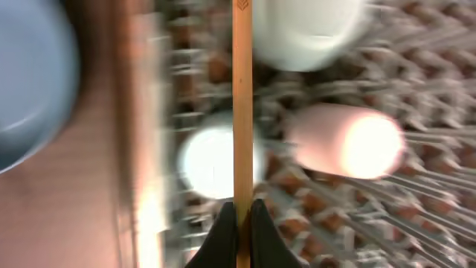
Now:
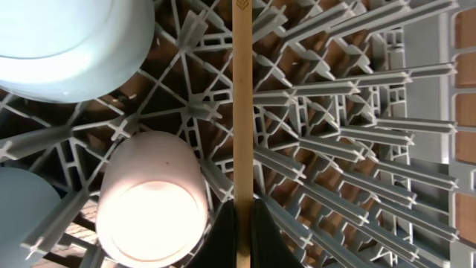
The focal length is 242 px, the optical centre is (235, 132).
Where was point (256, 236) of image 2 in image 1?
on the gripper
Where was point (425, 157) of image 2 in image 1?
out of view
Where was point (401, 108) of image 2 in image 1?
out of view
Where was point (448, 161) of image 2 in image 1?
out of view
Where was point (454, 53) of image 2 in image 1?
out of view
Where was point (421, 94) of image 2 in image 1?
out of view
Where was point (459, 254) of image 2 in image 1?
out of view
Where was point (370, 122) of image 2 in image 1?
out of view
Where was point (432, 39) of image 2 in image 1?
out of view
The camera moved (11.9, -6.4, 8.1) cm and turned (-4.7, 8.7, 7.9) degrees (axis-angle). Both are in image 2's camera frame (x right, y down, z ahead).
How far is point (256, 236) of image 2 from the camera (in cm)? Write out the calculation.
In image 1: it moves with the camera, so can't triangulate
Depth by eye ≈ 6.6 cm
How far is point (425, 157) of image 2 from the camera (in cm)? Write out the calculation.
In image 1: out of view, so can't triangulate
Depth by eye ≈ 29.1 cm
